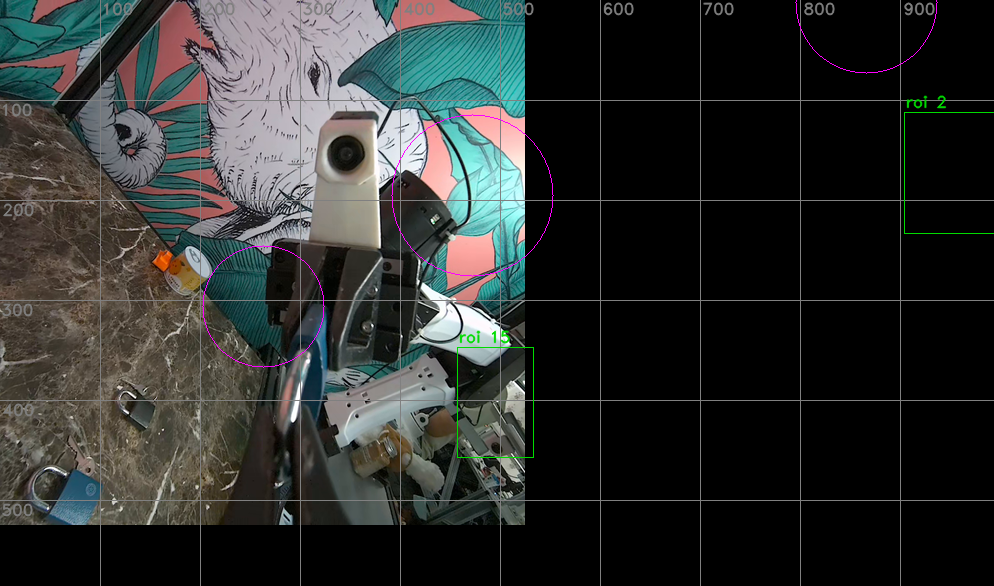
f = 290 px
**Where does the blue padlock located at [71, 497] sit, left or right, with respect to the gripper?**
Left

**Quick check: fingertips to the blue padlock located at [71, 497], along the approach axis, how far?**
About 8.8 cm

